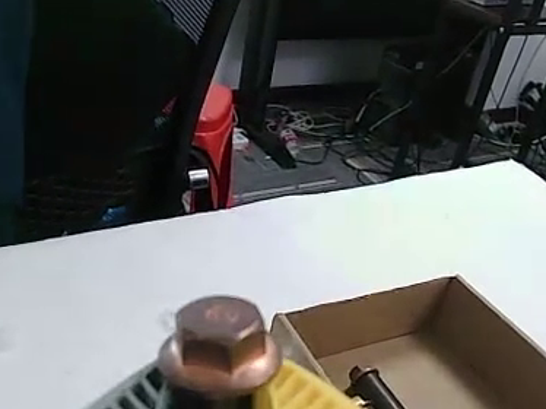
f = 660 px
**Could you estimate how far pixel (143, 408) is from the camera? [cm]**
Approximately 10.3 cm.

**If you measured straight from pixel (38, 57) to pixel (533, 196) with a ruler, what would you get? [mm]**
Estimated: 625 mm.

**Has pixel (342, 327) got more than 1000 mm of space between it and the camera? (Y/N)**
N

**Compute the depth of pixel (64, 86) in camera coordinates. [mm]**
It's 795 mm away.

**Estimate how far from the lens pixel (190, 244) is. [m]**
Roughly 0.652 m.

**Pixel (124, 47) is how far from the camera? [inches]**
It's 31.7 in away.

